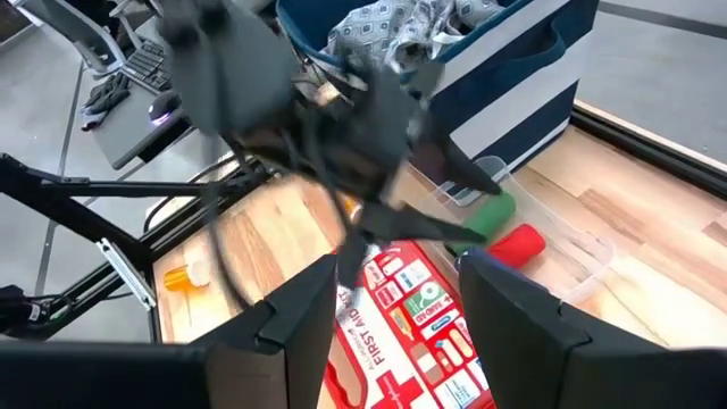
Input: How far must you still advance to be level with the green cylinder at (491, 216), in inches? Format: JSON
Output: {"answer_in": 13.6}
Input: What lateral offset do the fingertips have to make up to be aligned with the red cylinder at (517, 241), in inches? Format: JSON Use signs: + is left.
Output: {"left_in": -6.7}
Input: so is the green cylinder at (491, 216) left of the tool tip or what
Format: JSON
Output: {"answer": false}
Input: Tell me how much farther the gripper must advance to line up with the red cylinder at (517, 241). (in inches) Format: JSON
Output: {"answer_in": 11.8}
